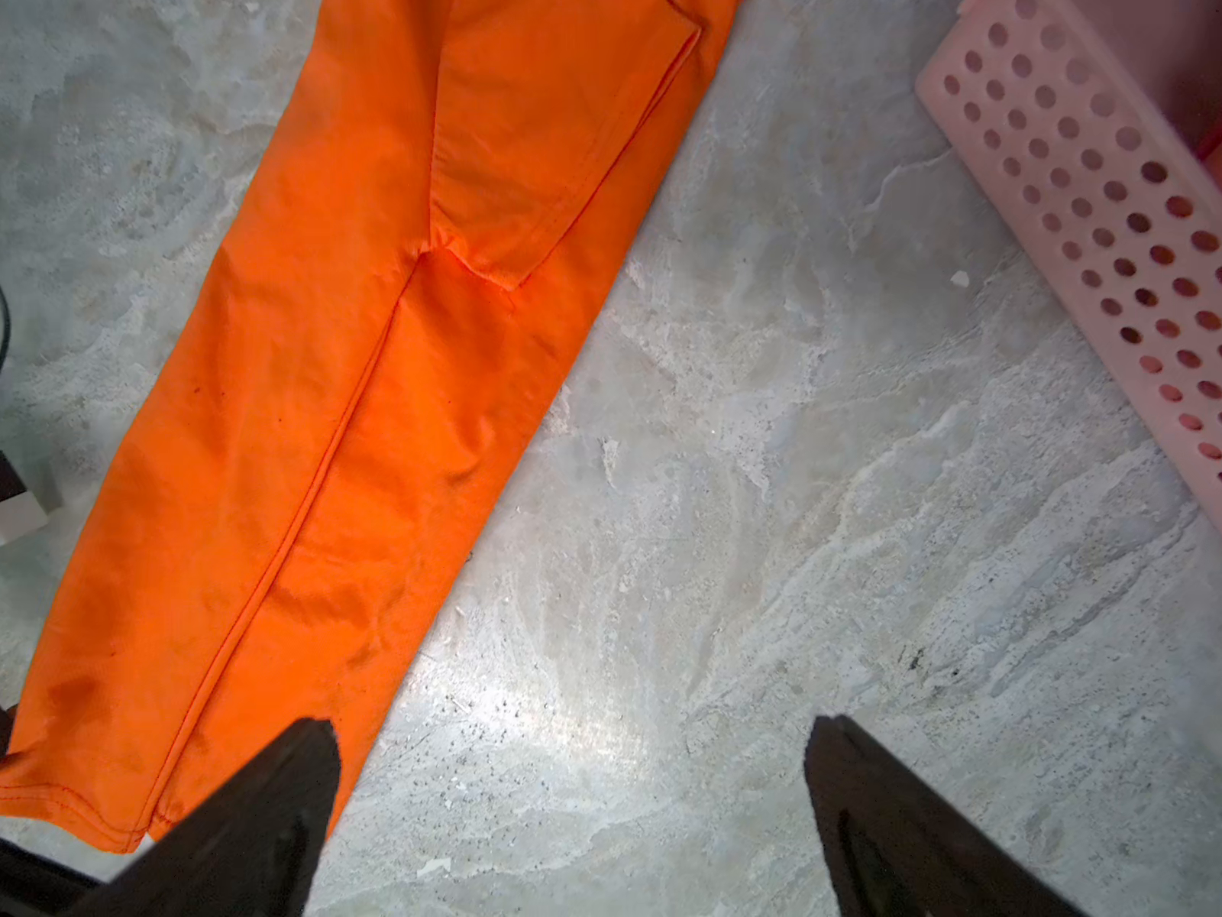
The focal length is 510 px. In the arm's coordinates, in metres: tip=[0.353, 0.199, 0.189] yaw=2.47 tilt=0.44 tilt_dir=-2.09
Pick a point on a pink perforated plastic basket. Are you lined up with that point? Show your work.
Pink perforated plastic basket: at (1087, 221)
Spot straight below the gripper: (587, 544)
Offset right in the picture ≈ 0.197 m
Offset up in the picture ≈ 0.135 m
Picture right, in the arm's axes = (cos(yaw), sin(yaw)) = (cos(2.47), sin(2.47)) = (-0.783, 0.622)
Picture up, in the arm's axes = (-sin(yaw), cos(yaw)) = (-0.622, -0.783)
Move = offset right × picture right + offset up × picture up = 0.197 × (-0.783, 0.622) + 0.135 × (-0.622, -0.783) = (-0.238, 0.017) m
New position = tip + move = (0.353, 0.199) + (-0.238, 0.017) = (0.115, 0.216) m
Distance to move = √((-0.238)² + 0.017²) = 0.239 m
Lined up (within 0.02 m)? 0.239 ≥ 0.02, so no
